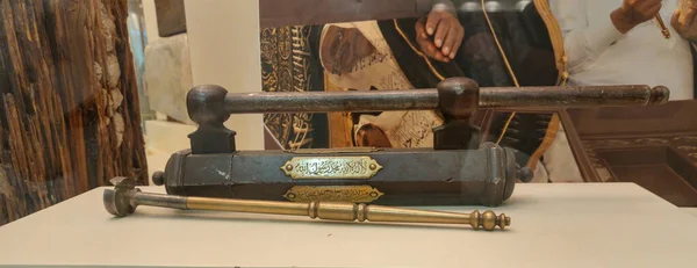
est. length of the gold colored plaque at pixel column 331, row 167: 7.9 centimeters.
the dark metal cylinder at pixel column 430, row 100 major axis length: 35.5 centimeters.
est. distance the dark metal cylinder at pixel column 430, row 100 to the gold colored plaque at pixel column 331, row 167: 9.5 centimeters.
